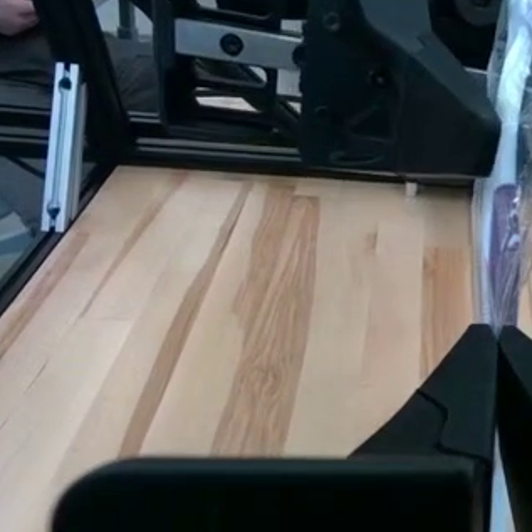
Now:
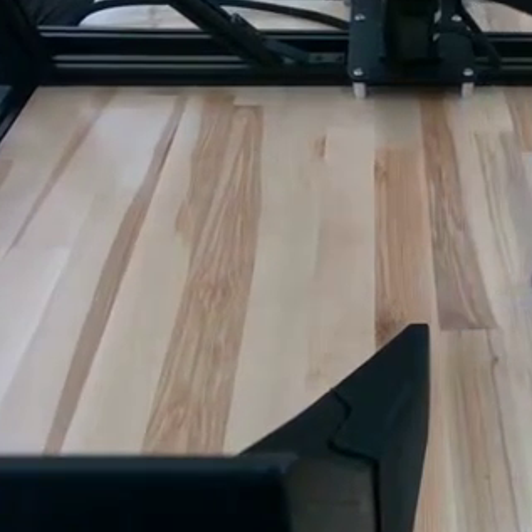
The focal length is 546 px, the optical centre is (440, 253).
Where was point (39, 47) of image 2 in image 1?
[125, 130]
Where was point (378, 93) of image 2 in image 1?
[428, 192]
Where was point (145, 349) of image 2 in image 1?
[195, 430]
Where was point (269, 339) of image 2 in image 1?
[315, 430]
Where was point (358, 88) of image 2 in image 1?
[410, 186]
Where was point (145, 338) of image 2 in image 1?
[196, 418]
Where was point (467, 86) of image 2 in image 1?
hidden
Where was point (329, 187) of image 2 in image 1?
[379, 280]
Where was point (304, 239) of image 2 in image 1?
[353, 330]
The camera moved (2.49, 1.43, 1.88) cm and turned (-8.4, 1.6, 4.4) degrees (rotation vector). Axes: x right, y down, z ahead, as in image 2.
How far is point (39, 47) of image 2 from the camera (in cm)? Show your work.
Same point in image 1: (125, 130)
Lens distortion: too large to triangulate
Depth ≈ 49.3 cm
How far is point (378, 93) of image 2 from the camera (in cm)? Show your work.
Same point in image 1: (428, 192)
Lens distortion: small
Without the rotation = (428, 192) rotated by (8.4, -1.6, -4.4) degrees = (404, 111)
Shift in x = 404 - 378 = 26 px
Pixels from centre = 404 - 440 = -36 px
Depth = (focal length · move right - pixels from centre · move ahead) / shift = (546 · 2.49 - (-36) · 1.88) / 26 = (1359.54 - (-67.68)) / 26 = 1427.22 / 26 = 54.9 cm
